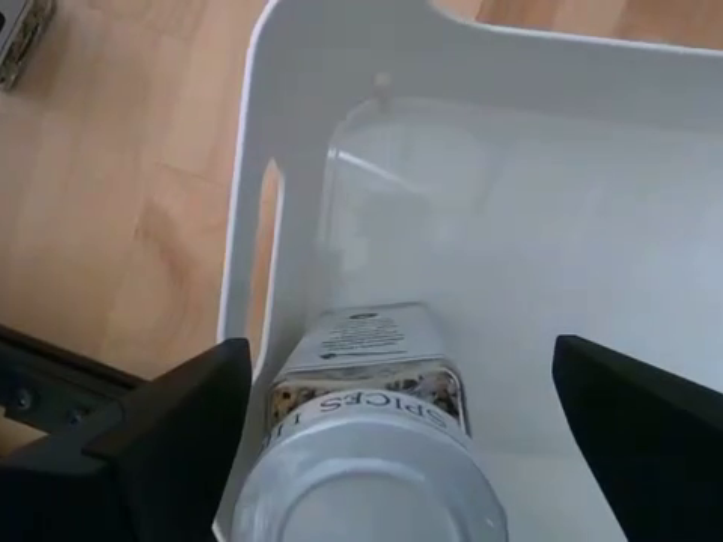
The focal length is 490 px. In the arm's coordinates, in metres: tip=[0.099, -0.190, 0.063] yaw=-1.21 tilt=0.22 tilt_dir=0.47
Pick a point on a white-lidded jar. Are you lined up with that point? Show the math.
White-lidded jar: at (369, 437)
Where the gripper would land: (395, 361)
Gap right in the image ≈ -0.006 m
Gap up in the image ≈ -0.002 m
Image right, in the arm's axes = (cos(yaw), sin(yaw)) = (cos(-1.21), sin(-1.21)) = (0.353, -0.936)
Image up, in the arm's axes = (-sin(yaw), cos(yaw)) = (0.936, 0.353)
Move = gap right · image right + gap up · image up = -0.006 · (0.353, -0.936) + (-0.002) · (0.936, 0.353) = (-0.004, 0.005) m
Target = tip + move = (0.099, -0.190) + (-0.004, 0.005) = (0.095, -0.185) m
Length of the move = √((-0.004)² + 0.005²) = 0.006 m
Lined up (within 0.02 m)? 0.006 < 0.02, so yes
